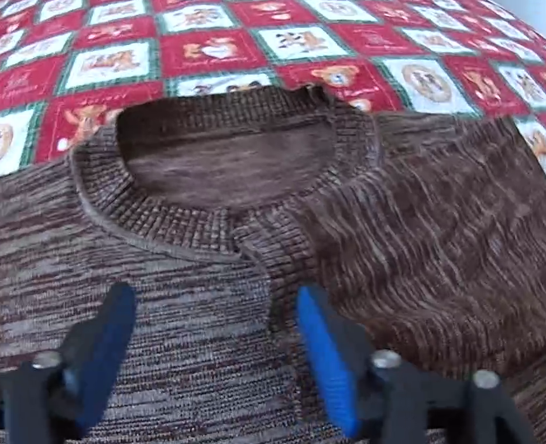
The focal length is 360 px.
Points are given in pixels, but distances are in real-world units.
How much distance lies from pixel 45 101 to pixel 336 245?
0.24 m

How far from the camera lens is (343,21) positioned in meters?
0.37

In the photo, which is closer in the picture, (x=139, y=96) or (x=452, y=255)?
(x=452, y=255)

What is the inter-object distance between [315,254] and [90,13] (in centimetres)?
45.2

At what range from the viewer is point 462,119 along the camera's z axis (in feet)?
0.78

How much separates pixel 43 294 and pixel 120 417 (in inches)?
2.83

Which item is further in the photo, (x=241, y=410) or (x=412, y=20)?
(x=412, y=20)

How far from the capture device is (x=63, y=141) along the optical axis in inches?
8.20

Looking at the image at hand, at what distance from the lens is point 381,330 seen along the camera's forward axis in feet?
0.47

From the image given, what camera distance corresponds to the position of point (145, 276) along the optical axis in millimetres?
159

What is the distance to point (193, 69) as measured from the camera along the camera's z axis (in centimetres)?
27.2

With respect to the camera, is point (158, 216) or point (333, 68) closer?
point (158, 216)

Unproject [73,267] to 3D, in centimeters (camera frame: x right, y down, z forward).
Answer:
(-9.7, 2.4, 15.5)

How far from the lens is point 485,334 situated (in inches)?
5.67

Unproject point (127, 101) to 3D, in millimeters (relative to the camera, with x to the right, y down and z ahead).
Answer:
(-105, -89, 237)

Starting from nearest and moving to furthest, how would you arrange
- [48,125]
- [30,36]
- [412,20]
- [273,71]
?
[48,125] → [273,71] → [30,36] → [412,20]

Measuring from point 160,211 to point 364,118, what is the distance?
5.42 inches

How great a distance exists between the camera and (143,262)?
16.3 centimetres

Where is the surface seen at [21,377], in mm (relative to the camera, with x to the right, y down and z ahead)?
(-53, 36, 59)

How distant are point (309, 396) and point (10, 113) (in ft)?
0.95

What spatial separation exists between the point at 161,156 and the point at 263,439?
165 millimetres

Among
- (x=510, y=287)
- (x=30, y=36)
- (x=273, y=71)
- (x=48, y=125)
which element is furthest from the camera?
(x=30, y=36)

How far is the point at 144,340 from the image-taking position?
14.1 cm
